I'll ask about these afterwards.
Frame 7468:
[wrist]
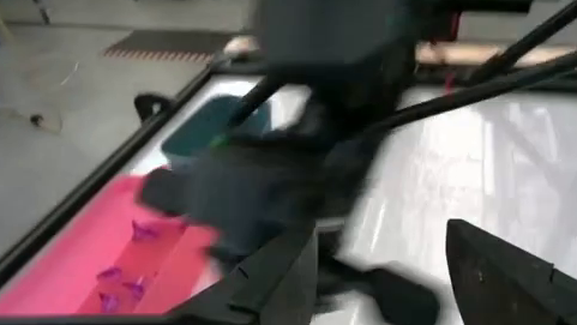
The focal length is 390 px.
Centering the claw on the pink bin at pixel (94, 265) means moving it 27.6cm left and 17.8cm down.
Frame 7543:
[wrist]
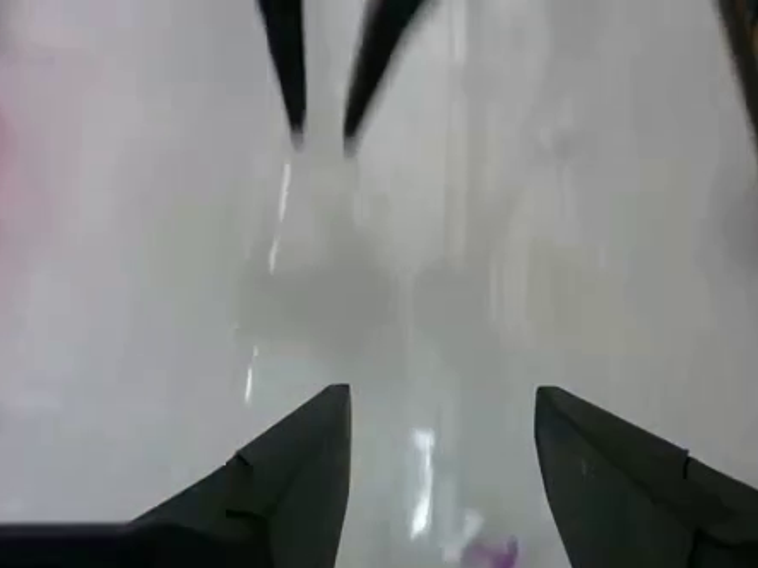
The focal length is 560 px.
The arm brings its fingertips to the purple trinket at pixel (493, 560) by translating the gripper 3.3cm right, 13.2cm down and 9.7cm forward.
